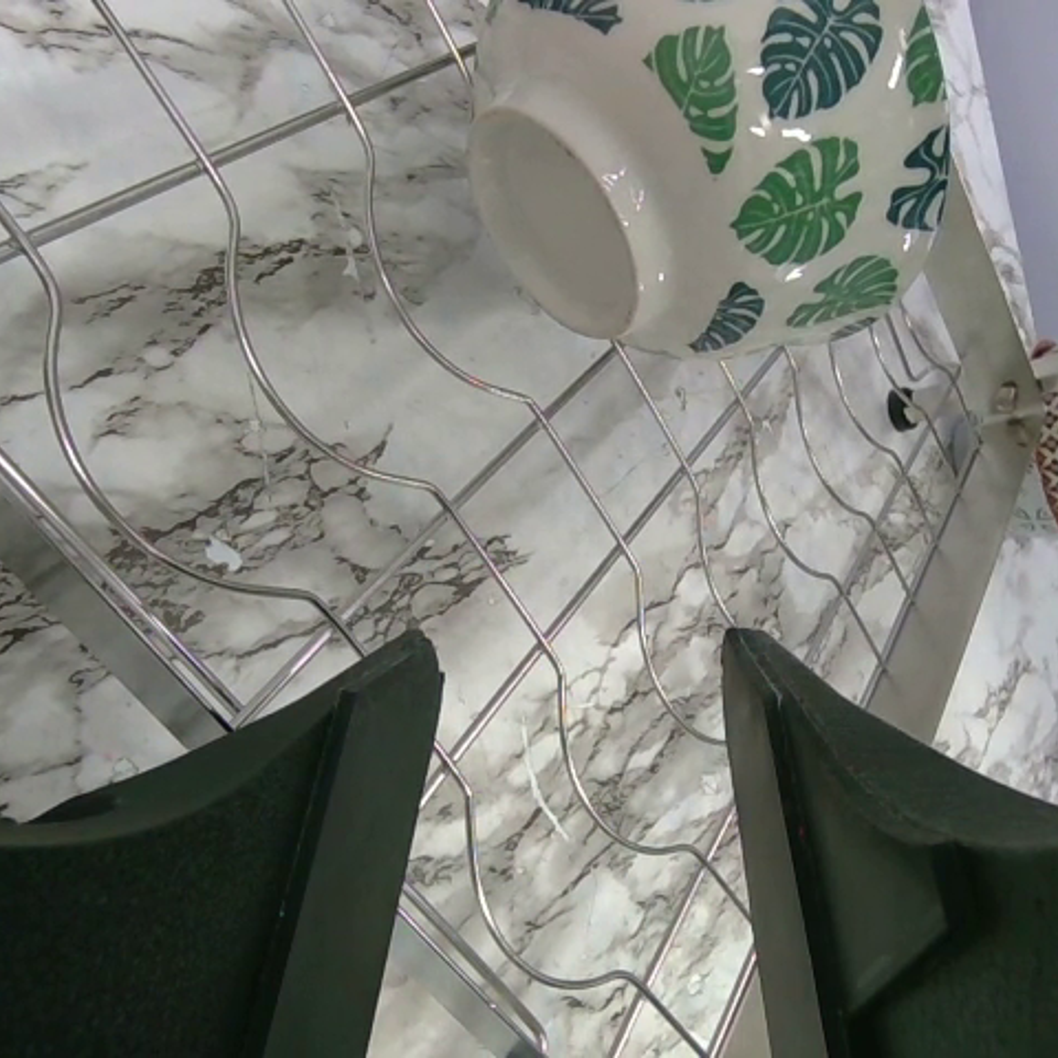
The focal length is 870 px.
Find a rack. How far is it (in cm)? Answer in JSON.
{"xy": [891, 560], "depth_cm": 43.9}
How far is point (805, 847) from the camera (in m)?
0.088
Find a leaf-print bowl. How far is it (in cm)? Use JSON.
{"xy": [710, 177], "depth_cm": 15.7}
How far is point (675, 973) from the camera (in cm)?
29.3
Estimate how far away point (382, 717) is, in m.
0.114
